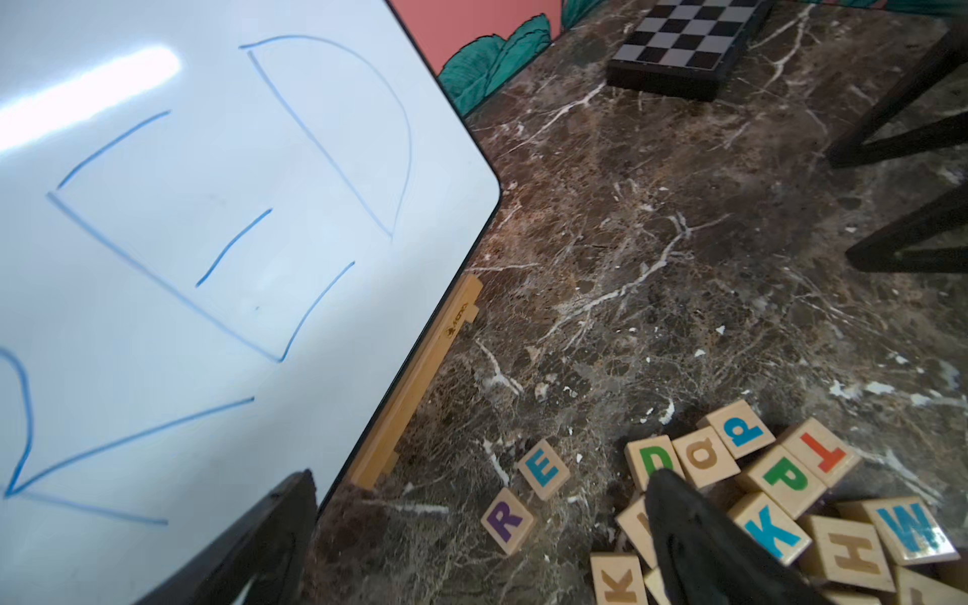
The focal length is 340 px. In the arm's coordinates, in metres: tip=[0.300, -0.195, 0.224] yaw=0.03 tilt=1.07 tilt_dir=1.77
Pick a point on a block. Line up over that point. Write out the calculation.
Block: at (542, 467)
Where the gripper would land: (553, 513)
Offset right in the picture ≈ -0.001 m
Offset up in the picture ≈ 0.027 m
Picture right, in the arm's axes = (cos(yaw), sin(yaw)) = (cos(0.03), sin(0.03)) = (1.000, 0.030)
Picture up, in the arm's axes = (-sin(yaw), cos(yaw)) = (-0.030, 1.000)
Move = offset right · picture right + offset up · picture up = -0.001 · (1.000, 0.030) + 0.027 · (-0.030, 1.000) = (-0.002, 0.027) m
Target = tip + move = (0.300, -0.195) + (-0.002, 0.027) = (0.298, -0.168) m
Distance to move = √((-0.002)² + 0.027²) = 0.027 m
Lined up before the move (within 0.02 m)? 0.027 ≥ 0.02, so no
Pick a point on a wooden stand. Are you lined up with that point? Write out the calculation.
Wooden stand: at (374, 461)
Where the gripper would land: (553, 513)
Offset right in the picture ≈ -0.129 m
Offset up in the picture ≈ 0.033 m
Picture right, in the arm's axes = (cos(yaw), sin(yaw)) = (cos(0.03), sin(0.03)) = (1.000, 0.030)
Picture up, in the arm's axes = (-sin(yaw), cos(yaw)) = (-0.030, 1.000)
Move = offset right · picture right + offset up · picture up = -0.129 · (1.000, 0.030) + 0.033 · (-0.030, 1.000) = (-0.130, 0.029) m
Target = tip + move = (0.300, -0.195) + (-0.130, 0.029) = (0.170, -0.166) m
Distance to move = √((-0.130)² + 0.029²) = 0.133 m
Lined up (within 0.02 m)? 0.133 ≥ 0.02, so no
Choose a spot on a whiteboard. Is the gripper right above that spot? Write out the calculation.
Whiteboard: at (250, 200)
Where the gripper would land: (553, 513)
Offset right in the picture ≈ -0.149 m
Offset up in the picture ≈ 0.156 m
Picture right, in the arm's axes = (cos(yaw), sin(yaw)) = (cos(0.03), sin(0.03)) = (1.000, 0.030)
Picture up, in the arm's axes = (-sin(yaw), cos(yaw)) = (-0.030, 1.000)
Move = offset right · picture right + offset up · picture up = -0.149 · (1.000, 0.030) + 0.156 · (-0.030, 1.000) = (-0.154, 0.152) m
Target = tip + move = (0.300, -0.195) + (-0.154, 0.152) = (0.146, -0.043) m
Distance to move = √((-0.154)² + 0.152²) = 0.216 m
Lined up (within 0.02 m)? 0.216 ≥ 0.02, so no
